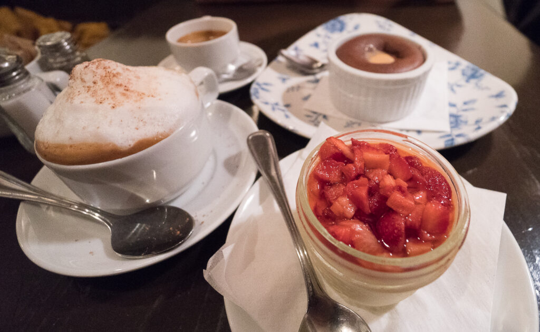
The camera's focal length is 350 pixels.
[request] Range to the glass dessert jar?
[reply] roughly 0.145 m
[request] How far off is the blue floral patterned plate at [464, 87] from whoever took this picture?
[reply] roughly 0.315 m
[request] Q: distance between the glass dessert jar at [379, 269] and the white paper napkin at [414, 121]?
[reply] roughly 0.177 m
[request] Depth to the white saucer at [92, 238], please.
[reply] roughly 0.206 m
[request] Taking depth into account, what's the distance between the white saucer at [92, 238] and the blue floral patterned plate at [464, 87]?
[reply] roughly 0.320 m
